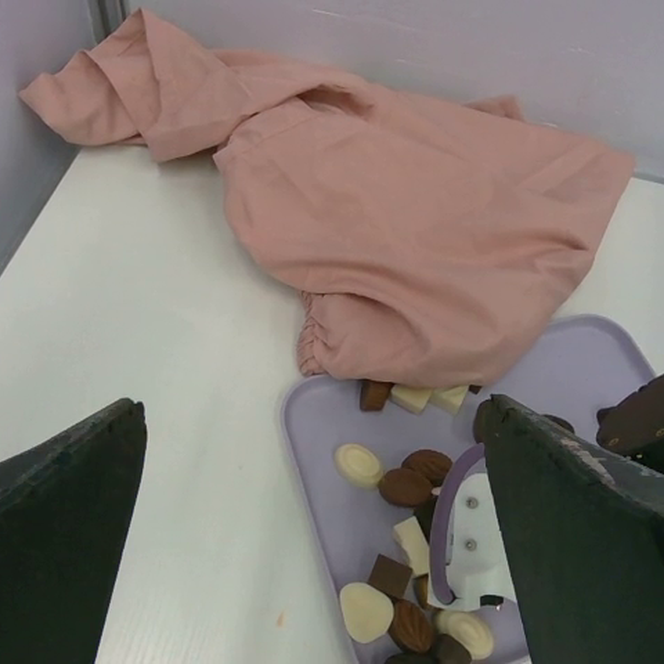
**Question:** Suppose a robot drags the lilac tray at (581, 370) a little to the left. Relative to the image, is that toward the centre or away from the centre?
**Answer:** toward the centre

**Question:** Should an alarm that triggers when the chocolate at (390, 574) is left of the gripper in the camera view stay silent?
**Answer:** yes

